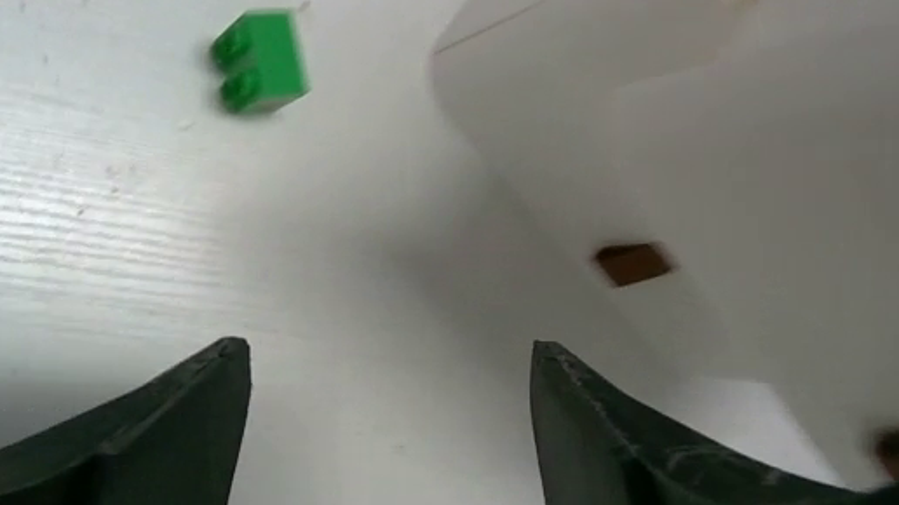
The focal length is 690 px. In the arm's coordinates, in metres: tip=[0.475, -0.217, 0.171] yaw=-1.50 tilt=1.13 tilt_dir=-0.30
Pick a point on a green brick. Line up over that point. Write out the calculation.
Green brick: pixel (256, 54)
Going straight down, the gripper lands at: (172, 356)
Offset right in the picture: about 0.013 m
Offset up in the picture: about 0.111 m
Picture right, in the arm's axes = (cos(yaw), sin(yaw)) = (cos(-1.50), sin(-1.50)) = (0.071, -0.997)
Picture up, in the arm's axes = (-sin(yaw), cos(yaw)) = (0.997, 0.071)
Move = offset right * picture right + offset up * picture up = 0.013 * (0.071, -0.997) + 0.111 * (0.997, 0.071) = (0.112, -0.005) m
Goal = tip + move = (0.475, -0.217) + (0.112, -0.005) = (0.587, -0.222) m
Length of the move = sqrt(0.112^2 + (-0.005)^2) = 0.112 m
Lined up before moving (within 0.02 m)? 0.112 >= 0.02, so no
